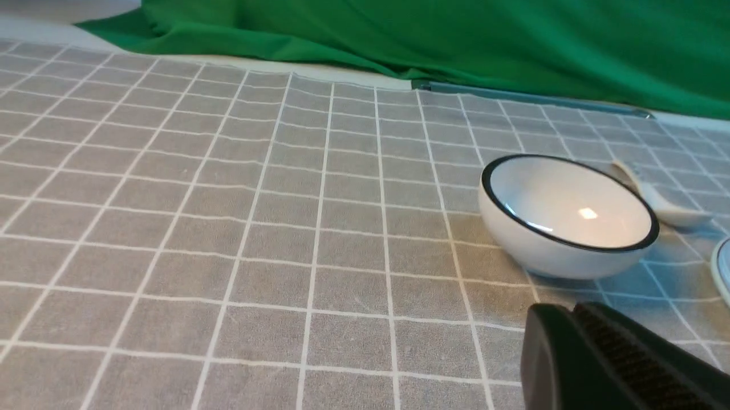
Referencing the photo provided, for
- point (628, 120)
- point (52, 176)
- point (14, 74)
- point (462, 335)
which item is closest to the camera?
point (462, 335)

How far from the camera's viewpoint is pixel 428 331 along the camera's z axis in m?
0.31

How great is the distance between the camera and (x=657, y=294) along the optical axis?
1.177ft

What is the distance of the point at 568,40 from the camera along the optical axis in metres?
0.61

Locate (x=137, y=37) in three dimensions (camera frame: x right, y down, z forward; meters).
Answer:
(-0.270, -0.205, 0.612)

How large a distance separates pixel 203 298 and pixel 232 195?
0.353 ft

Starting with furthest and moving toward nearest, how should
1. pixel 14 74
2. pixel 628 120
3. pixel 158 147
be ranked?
1. pixel 628 120
2. pixel 14 74
3. pixel 158 147

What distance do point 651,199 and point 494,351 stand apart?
0.802 feet

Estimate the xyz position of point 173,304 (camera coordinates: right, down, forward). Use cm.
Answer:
(-11.2, 5.4, 29.9)

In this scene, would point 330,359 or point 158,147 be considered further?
point 158,147

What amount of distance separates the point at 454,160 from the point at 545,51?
234 millimetres

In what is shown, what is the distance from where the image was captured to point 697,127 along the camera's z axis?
62.2cm

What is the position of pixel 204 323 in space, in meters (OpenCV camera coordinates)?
(-0.091, 0.063, 0.291)

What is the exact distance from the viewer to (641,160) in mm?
526

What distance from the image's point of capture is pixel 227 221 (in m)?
0.37

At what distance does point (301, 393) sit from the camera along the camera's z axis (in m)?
0.26

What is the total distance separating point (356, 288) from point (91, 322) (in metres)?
0.15

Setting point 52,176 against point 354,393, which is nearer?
point 354,393

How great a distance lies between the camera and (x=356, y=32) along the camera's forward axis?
0.62 m

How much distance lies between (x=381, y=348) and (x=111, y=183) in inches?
9.44

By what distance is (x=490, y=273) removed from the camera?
354mm

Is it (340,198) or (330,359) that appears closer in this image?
(330,359)

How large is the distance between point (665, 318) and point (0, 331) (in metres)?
0.40
